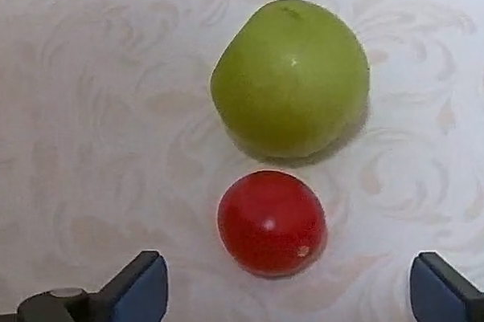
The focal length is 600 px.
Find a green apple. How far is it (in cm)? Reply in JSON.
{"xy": [292, 79], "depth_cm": 18.4}
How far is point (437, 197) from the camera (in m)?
0.197
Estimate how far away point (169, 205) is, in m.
0.205
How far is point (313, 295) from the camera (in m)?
0.178
